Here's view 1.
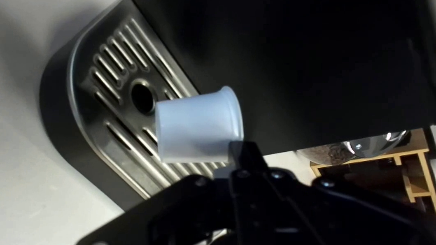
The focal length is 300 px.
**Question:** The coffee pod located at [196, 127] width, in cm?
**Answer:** About 5 centimeters.

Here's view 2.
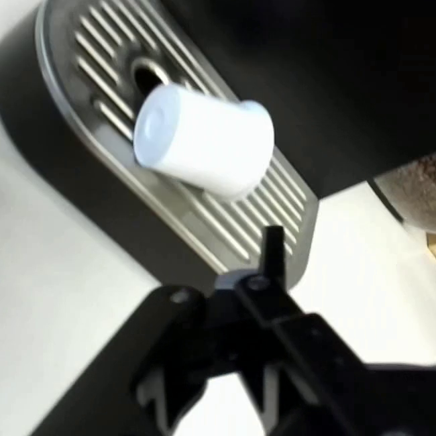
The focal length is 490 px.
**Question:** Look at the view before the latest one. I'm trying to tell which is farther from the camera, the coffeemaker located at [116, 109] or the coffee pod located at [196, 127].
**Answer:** The coffeemaker.

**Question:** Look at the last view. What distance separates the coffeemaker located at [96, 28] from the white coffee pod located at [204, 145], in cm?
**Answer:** About 8 centimeters.

